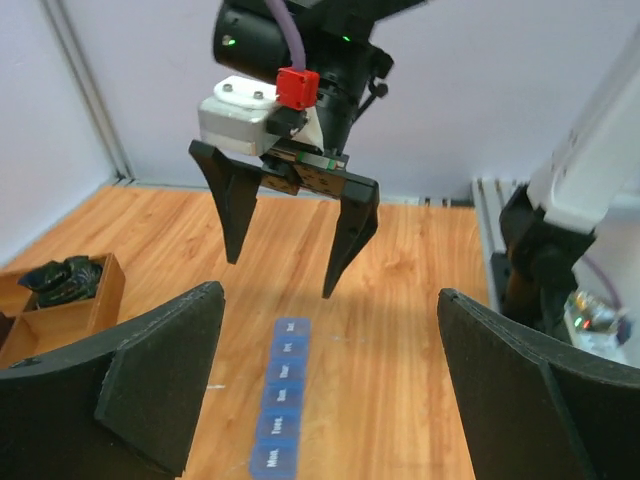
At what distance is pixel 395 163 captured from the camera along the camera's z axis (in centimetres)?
72.4

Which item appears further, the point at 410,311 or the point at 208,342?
the point at 410,311

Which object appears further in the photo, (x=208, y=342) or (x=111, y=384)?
(x=208, y=342)

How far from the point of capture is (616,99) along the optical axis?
29.9 cm

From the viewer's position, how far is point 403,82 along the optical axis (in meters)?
0.63

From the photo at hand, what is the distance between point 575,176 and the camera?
1.116ft

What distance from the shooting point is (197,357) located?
0.407ft

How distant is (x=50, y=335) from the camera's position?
46.6cm

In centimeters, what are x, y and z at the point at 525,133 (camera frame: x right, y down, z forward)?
(33.2, -18.3, 64.6)

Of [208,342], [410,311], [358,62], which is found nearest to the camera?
[208,342]

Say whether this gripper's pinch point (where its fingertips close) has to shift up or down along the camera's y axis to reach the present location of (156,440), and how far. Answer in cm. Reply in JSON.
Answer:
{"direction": "down", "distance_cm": 3.1}

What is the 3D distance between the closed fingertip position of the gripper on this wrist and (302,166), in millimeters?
142

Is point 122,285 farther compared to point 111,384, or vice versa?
point 122,285

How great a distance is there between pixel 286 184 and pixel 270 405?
20.7 centimetres

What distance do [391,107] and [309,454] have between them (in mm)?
539

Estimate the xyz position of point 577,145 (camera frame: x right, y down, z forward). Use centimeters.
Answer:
(21.7, -8.5, 33.4)

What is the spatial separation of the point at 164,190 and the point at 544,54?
2.239 feet

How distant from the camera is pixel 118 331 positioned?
0.310 ft

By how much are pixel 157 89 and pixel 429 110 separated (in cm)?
50.0

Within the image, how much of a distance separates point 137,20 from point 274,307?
55.1cm

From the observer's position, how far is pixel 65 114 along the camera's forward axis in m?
0.71

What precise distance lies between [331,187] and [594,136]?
0.22 meters

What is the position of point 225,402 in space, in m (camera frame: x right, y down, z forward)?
(-0.103, 0.162, 0.396)

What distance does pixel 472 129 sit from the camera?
0.66 meters

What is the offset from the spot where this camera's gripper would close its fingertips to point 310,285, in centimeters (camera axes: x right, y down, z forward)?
(-2.0, 3.7, 37.4)

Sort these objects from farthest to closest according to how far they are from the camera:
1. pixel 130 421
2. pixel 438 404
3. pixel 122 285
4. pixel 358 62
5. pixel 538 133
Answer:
pixel 538 133 → pixel 122 285 → pixel 438 404 → pixel 358 62 → pixel 130 421

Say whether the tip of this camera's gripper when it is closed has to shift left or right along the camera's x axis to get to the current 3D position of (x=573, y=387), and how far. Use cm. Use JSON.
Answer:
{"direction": "right", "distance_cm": 4.2}
